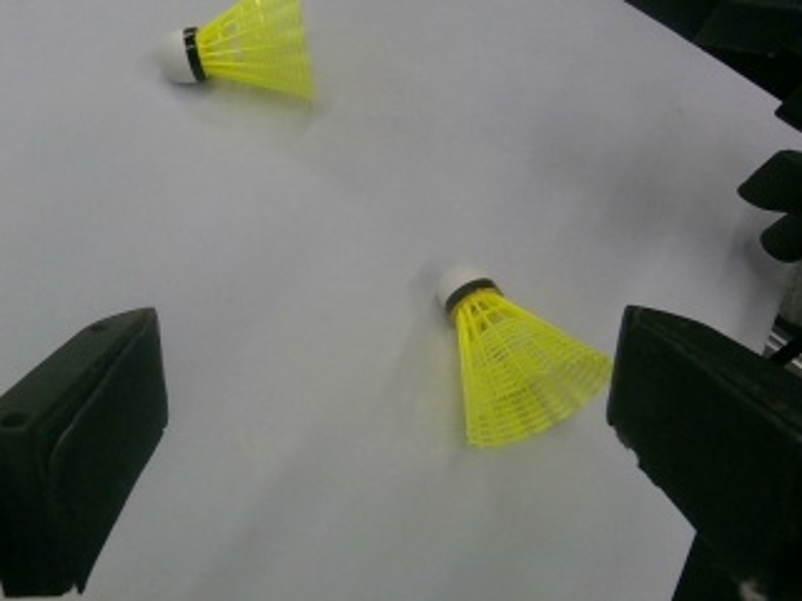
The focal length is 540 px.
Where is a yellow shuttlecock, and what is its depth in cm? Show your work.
Position in the image: (246, 48)
Endpoints: (161, 48), (307, 48)
Size in the image = 307 - 161 = 146 px
Physical size ≈ 7.6 cm
Depth = focal length · physical size / size in the image = 540 · 7.6 / 146 = 28.1 cm
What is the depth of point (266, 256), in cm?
25.9
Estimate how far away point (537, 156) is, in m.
0.329
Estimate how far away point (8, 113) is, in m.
0.264
